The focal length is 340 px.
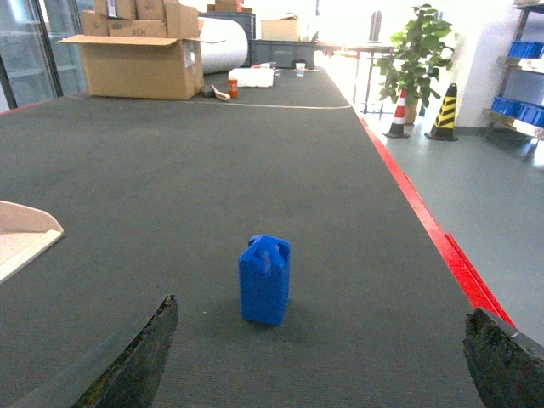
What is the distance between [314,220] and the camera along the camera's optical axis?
1.888 feet

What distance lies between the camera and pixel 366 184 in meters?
0.725

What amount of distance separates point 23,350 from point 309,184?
0.540 meters

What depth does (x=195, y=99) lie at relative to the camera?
59.17 inches

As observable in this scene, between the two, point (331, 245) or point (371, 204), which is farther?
point (371, 204)

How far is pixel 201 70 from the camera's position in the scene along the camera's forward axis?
1620 millimetres

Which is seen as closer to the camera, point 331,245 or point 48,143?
point 331,245

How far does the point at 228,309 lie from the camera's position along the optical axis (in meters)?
0.379

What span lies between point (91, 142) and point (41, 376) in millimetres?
766

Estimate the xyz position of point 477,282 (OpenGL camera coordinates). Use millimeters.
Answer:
(251, -90, -427)

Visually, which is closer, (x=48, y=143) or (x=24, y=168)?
(x=24, y=168)

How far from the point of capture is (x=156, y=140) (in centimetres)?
95.3

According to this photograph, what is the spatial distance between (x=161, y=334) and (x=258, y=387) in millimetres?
242

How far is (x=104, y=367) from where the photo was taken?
6.8 cm

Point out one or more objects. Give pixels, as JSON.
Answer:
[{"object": "potted plant", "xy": [416, 51]}, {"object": "blue-laden shelf", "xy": [518, 85]}, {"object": "open cardboard box", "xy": [140, 64]}]

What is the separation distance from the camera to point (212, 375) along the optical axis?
0.307m

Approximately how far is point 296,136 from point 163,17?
2.710ft

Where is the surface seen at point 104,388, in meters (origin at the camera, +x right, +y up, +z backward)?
(-0.034, -0.034, -0.065)
